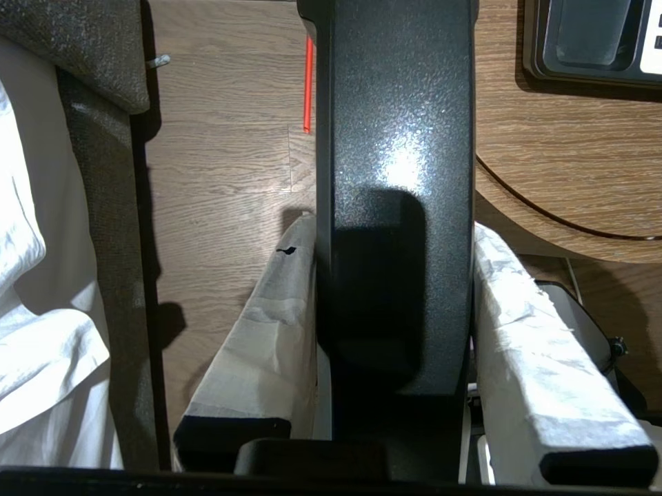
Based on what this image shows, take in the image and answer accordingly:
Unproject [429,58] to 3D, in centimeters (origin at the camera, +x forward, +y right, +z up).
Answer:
(11.1, 2.5, 4.7)

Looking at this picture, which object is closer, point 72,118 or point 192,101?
point 72,118

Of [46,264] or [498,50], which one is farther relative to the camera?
[46,264]

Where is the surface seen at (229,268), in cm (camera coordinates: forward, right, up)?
(87.2, -19.5, -4.0)

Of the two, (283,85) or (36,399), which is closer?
(36,399)

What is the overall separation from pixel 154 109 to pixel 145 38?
137 millimetres

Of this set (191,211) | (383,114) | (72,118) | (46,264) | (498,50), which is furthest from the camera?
(191,211)

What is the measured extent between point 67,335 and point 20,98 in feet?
0.72

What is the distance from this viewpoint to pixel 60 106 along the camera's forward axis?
0.49 metres

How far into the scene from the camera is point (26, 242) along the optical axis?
325mm

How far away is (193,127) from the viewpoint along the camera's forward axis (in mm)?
867

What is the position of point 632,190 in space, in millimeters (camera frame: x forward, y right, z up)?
(335, 233, 44)

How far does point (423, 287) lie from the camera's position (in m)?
0.11

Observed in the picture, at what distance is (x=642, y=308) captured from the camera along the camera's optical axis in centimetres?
100.8

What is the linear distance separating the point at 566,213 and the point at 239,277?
2.142 feet

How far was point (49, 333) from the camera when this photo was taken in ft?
1.08

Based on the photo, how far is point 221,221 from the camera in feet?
2.85

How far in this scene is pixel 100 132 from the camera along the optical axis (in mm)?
592

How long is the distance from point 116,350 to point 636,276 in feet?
3.52

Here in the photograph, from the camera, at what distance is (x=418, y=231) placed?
0.362ft

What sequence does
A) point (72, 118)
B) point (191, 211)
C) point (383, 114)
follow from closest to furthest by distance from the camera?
point (383, 114) < point (72, 118) < point (191, 211)

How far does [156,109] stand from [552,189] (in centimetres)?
75.7

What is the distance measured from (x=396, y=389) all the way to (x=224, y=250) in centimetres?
79.1
